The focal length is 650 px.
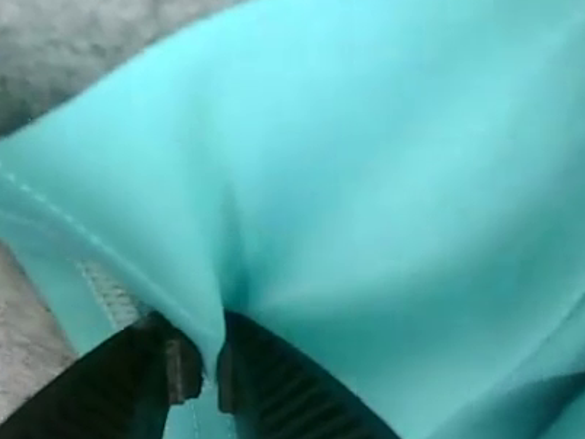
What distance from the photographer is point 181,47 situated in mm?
77

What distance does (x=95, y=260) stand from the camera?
10.4 cm

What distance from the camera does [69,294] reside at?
0.114m

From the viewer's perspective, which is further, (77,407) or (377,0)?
(77,407)

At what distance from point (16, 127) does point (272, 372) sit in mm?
54

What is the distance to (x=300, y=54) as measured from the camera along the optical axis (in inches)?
2.97

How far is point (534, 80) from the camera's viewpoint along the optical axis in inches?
2.98

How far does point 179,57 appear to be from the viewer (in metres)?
0.077

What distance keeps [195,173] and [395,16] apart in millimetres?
34

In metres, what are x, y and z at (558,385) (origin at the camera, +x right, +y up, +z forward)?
(0.044, -0.028, 0.112)

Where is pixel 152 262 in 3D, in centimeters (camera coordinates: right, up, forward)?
(-2.2, -0.7, 10.1)

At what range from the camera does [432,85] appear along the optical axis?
0.252 ft

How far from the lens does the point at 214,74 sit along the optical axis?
0.257 ft

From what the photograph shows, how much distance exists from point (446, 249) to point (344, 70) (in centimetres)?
3.3

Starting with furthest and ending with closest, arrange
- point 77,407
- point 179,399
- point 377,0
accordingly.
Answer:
point 179,399, point 77,407, point 377,0

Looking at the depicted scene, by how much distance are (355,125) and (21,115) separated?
4.5 centimetres

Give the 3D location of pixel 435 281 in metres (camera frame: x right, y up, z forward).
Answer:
(0.021, -0.009, 0.100)

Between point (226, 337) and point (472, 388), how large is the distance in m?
0.042

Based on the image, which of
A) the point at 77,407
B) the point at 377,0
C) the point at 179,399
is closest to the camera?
the point at 377,0

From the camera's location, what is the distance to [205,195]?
9.1 cm

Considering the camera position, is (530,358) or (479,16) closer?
(479,16)

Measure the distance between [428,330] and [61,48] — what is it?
0.226 feet
